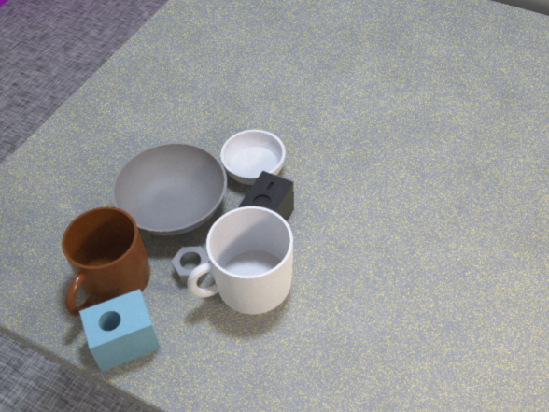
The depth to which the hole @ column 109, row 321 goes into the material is 33 mm.
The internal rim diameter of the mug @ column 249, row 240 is 87 mm.
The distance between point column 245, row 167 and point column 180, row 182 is 86 mm.
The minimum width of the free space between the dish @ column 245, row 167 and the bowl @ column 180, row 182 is 8 mm.
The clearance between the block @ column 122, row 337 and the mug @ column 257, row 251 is 48 mm.
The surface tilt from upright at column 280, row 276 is 1 degree.
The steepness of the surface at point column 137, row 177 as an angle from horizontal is 51 degrees.
